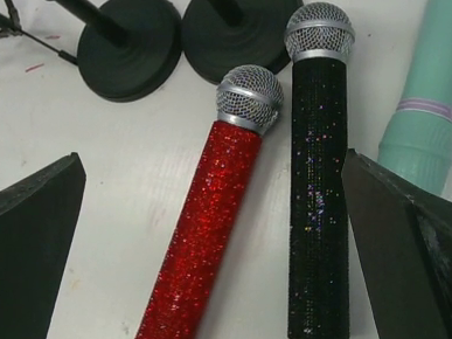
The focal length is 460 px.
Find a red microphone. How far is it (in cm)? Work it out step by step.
Location: (249, 94)
Edge pixels: (179, 217), (229, 234)
Size in pixels = sqrt((229 - 179)**2 + (234 - 217)**2) = 53 px
True size ~ 3.7 cm
Depth = focal length * true size / size in pixels = 460 * 3.7 / 53 = 32.1 cm
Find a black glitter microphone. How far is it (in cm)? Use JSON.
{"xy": [319, 35], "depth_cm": 32.0}
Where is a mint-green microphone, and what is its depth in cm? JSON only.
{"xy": [416, 149], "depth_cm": 27.8}
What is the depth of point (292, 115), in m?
0.324
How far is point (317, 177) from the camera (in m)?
0.299
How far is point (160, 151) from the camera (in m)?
0.391
